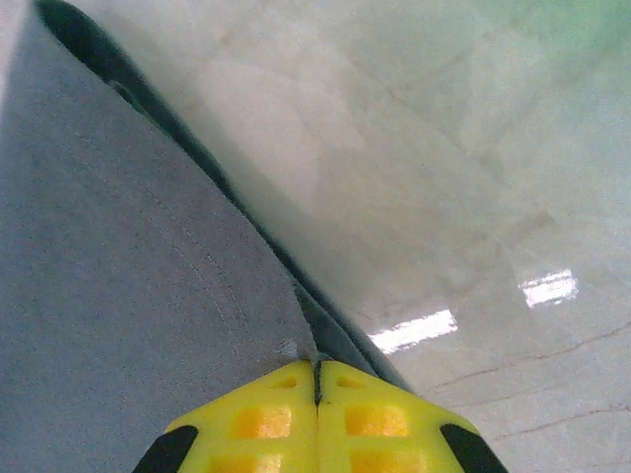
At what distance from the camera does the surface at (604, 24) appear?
8.0 centimetres.
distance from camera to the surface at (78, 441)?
15.5 centimetres.
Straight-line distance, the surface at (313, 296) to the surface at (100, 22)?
9.5 centimetres.
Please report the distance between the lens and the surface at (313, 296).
11.9 centimetres.
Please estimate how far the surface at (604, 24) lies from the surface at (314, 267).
8.8 centimetres.
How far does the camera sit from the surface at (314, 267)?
11.6 centimetres.
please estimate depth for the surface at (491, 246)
10.2 centimetres.
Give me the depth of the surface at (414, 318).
11.5 centimetres.
